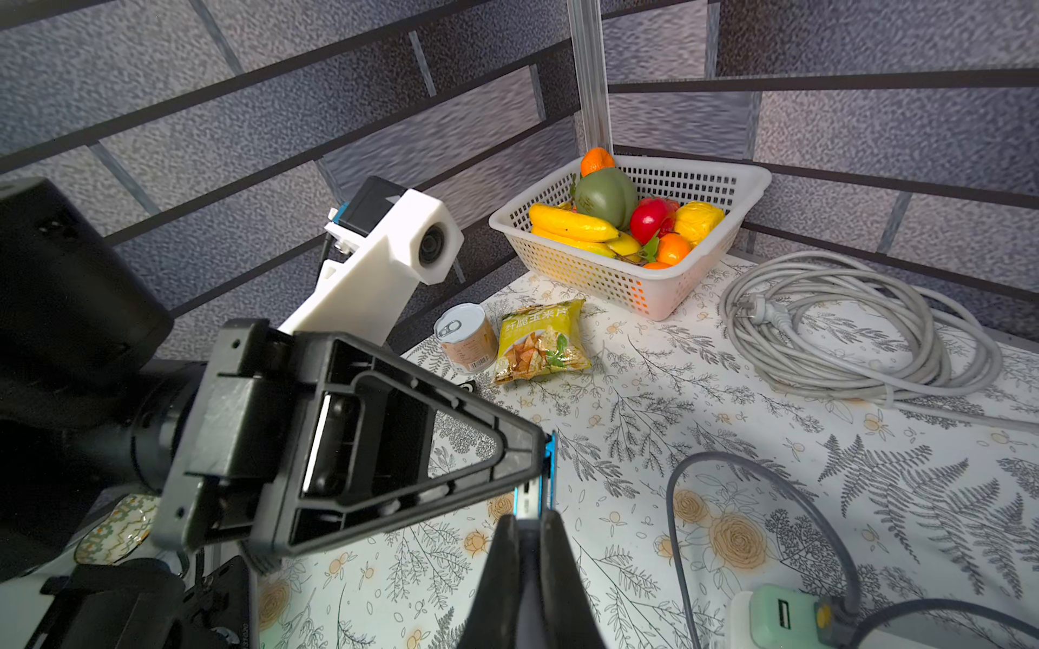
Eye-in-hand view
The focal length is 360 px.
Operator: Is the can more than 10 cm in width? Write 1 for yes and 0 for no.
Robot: 0
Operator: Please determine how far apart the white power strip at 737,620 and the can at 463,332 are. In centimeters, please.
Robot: 37 cm
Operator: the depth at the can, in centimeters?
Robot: 49 cm
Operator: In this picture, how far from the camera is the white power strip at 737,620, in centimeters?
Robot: 24 cm
